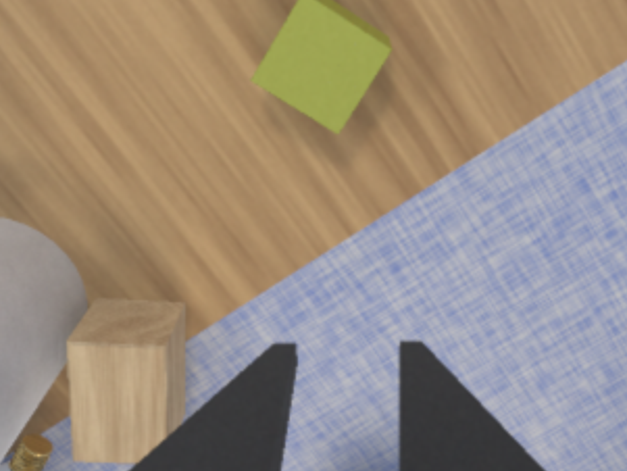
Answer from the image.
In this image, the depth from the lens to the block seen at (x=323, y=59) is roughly 10.6 in.
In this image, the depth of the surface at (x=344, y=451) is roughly 13.8 in.
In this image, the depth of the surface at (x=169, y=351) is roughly 12.0 in.
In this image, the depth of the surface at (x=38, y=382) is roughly 11.2 in.
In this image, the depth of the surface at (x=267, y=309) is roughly 13.1 in.
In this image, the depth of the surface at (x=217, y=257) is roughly 12.8 in.
